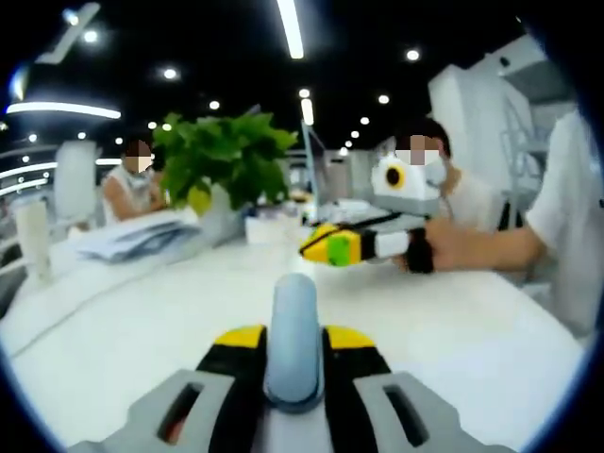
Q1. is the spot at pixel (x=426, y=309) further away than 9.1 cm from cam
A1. yes

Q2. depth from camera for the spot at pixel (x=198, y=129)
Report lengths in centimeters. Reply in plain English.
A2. The depth is 27.4 cm.

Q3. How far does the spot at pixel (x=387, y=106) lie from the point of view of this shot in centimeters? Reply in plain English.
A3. Maybe 359.8 cm.

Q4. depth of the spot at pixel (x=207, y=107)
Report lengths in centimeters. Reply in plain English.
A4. 339.4 cm, roughly.

